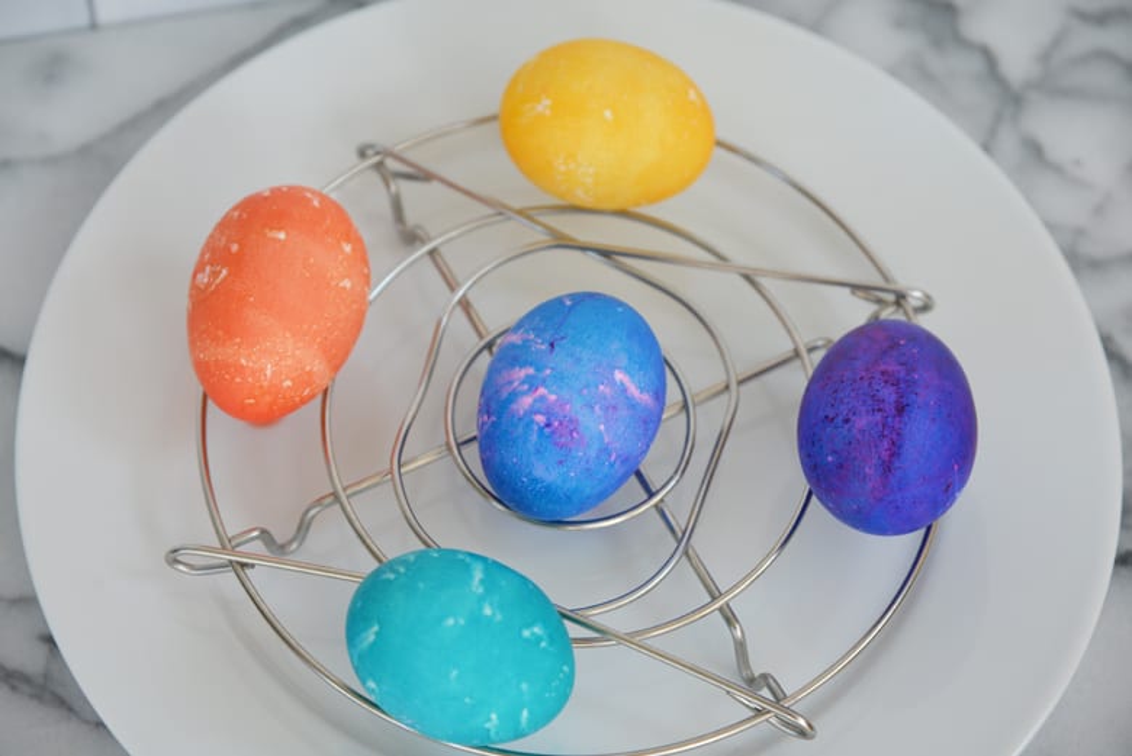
The picture puts the yellow egg near (605,124) at a depth of 0.49 meters.
In this photo, of the stainless steel wire near (653,494) and the turquoise egg near (459,647), the one closer to the camera is the turquoise egg.
The blue egg near (569,405) has a depth from the camera of 0.44 meters.
Between the spot at pixel (370,48) and the dyed easter egg near (276,302), the greater distance from the camera belongs to the spot at pixel (370,48).
Along the camera's viewing axis, the spot at pixel (560,129) is 0.49 meters out.
The spot at pixel (864,560) is at a depth of 0.48 meters.
The spot at pixel (854,219) lies at roughly 0.53 meters from the camera.
